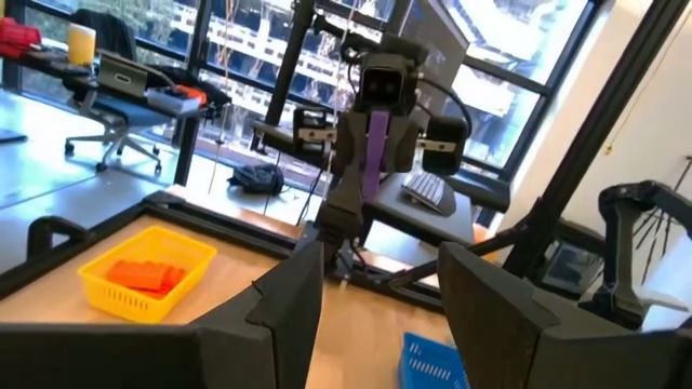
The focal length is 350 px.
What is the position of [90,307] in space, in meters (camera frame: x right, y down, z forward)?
(-0.343, 0.145, 0.457)

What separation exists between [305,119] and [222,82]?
3356 millimetres

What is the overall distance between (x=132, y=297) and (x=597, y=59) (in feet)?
11.500

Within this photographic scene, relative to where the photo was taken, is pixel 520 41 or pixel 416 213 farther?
pixel 520 41

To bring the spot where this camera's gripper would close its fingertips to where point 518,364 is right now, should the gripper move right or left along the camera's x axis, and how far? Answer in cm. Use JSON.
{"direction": "right", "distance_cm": 2.1}

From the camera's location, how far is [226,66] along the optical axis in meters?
3.279

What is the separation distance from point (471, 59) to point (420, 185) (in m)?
2.496

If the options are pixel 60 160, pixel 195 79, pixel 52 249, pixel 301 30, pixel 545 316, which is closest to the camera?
pixel 545 316

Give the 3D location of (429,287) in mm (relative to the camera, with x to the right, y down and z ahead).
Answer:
(183, 205, 793)

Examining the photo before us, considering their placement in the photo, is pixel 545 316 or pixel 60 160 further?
pixel 60 160

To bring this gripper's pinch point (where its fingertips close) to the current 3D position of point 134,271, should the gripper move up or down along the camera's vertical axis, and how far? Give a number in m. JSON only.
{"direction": "down", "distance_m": 0.084}

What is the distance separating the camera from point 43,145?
2.714m

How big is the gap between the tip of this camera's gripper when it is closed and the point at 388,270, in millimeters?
716

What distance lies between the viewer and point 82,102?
8.300ft

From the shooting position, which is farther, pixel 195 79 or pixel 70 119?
pixel 70 119

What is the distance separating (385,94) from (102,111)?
301.4cm

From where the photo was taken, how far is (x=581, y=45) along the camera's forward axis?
301.2cm

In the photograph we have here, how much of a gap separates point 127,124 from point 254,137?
207.5 cm

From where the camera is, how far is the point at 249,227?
0.767m

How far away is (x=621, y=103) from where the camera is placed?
1.921 feet

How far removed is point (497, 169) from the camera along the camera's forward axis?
3570mm

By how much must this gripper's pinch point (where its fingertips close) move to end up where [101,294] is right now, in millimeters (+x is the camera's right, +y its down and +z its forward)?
(-328, 105, 333)

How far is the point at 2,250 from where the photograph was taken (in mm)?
1647

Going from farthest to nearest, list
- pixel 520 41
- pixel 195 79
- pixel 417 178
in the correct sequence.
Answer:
pixel 520 41 → pixel 195 79 → pixel 417 178

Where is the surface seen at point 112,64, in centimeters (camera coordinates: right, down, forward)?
(-121.7, -68.8, 178.0)

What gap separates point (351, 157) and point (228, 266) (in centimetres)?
38.8

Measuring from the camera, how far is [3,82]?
3228mm
